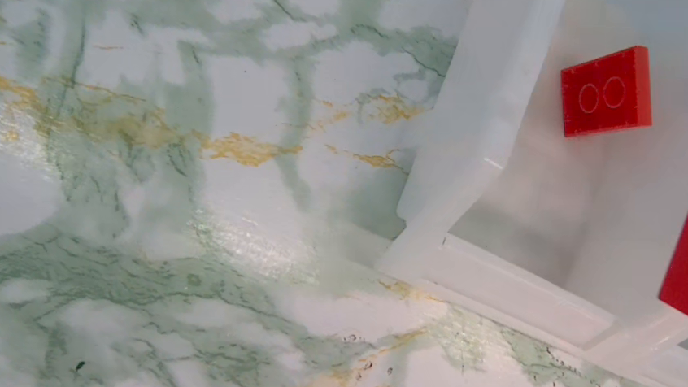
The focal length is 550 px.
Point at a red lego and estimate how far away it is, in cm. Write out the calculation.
Pixel: (607, 83)
Opposite edges: (601, 58), (611, 130)
Span in pixels = sqrt((611 - 601)^2 + (130 - 58)^2) = 73 px
Physical span ≈ 3.2 cm
Distance = focal length * physical span / span in pixels = 550 * 3.2 / 73 = 24.1 cm
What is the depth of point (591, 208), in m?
0.283
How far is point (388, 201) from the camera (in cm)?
24.0
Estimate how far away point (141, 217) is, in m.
0.201
